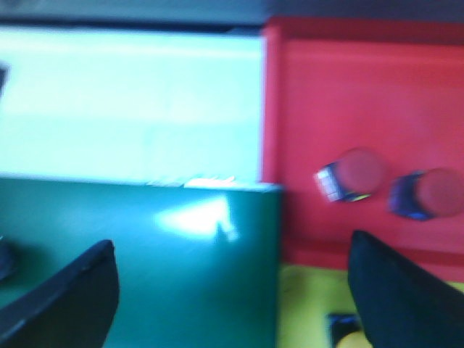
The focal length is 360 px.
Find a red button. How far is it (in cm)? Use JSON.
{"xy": [440, 186], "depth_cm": 27.7}
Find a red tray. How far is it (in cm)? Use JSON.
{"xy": [378, 85], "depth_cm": 37.0}
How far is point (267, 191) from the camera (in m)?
0.292
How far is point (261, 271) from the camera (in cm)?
28.3
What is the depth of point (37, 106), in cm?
39.1
